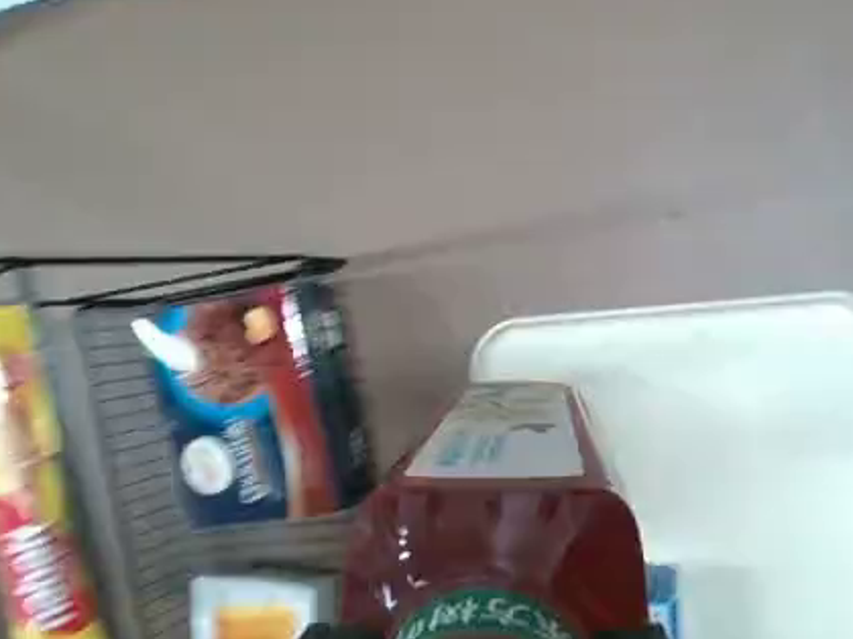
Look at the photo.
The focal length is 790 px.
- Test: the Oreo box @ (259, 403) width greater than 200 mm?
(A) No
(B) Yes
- A
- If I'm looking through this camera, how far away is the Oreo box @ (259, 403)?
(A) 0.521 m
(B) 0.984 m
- A
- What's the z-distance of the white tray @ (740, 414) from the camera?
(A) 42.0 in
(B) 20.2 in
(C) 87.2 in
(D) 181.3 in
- B
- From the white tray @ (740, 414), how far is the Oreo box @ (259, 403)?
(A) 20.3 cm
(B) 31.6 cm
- B
